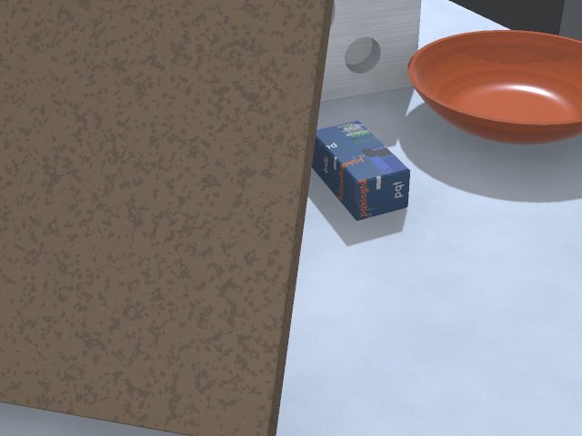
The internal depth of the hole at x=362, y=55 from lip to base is 14 mm.
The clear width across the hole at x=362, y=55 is 23 mm.
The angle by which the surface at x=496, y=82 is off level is 27°.
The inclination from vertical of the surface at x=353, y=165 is 90°.
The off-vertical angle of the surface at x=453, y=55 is 37°.
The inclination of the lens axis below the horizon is 35°.
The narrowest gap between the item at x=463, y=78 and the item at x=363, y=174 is 39 mm.
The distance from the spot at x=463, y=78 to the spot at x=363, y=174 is 149 mm.
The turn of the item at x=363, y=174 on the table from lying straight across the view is 68°.
